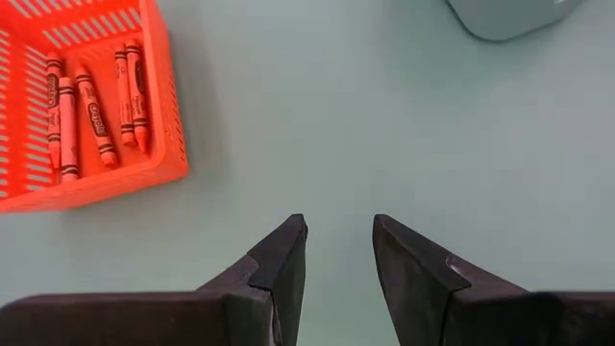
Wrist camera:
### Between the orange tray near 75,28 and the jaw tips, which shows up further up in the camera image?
The orange tray near 75,28

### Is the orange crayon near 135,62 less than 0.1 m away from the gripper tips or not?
No

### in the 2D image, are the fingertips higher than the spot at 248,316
Yes

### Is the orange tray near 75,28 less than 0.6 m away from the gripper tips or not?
Yes

